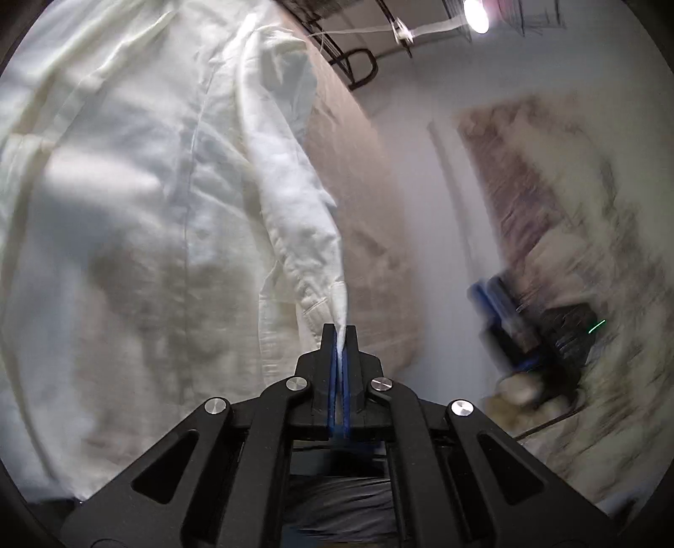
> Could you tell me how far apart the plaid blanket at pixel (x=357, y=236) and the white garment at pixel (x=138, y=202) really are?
Looks like 30.0 centimeters.
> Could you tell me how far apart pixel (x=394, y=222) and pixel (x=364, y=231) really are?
Looks like 23.1 centimeters.
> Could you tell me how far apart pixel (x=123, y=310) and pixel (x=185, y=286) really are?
Looks like 4.3 centimeters.
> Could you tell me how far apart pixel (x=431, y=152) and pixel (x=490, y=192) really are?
Looks like 40.1 centimeters.
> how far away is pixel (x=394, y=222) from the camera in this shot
Its depth is about 60.4 centimeters.
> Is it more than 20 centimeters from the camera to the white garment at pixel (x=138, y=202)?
no
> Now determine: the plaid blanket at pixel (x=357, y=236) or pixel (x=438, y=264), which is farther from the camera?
Pixel (x=438, y=264) is deeper.
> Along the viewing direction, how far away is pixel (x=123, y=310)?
Maybe 8.4 centimeters.
